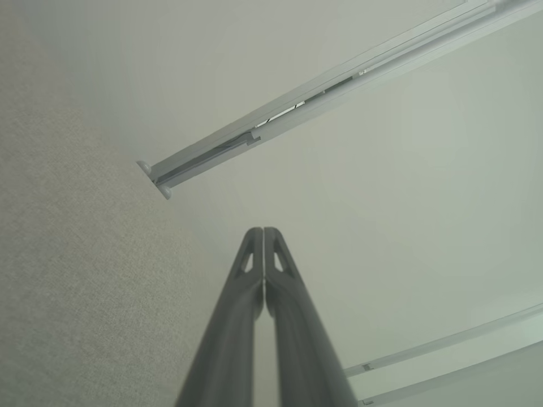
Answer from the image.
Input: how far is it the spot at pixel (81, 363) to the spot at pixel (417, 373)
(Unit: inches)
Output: 55.6 inches
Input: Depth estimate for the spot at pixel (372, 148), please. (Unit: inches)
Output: 28.7 inches
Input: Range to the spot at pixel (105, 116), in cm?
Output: 60.6 centimetres
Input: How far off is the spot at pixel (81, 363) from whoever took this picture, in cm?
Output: 17.3 centimetres
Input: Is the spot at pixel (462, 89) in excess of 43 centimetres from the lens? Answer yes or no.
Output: Yes
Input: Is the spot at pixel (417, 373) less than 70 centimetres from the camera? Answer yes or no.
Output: No
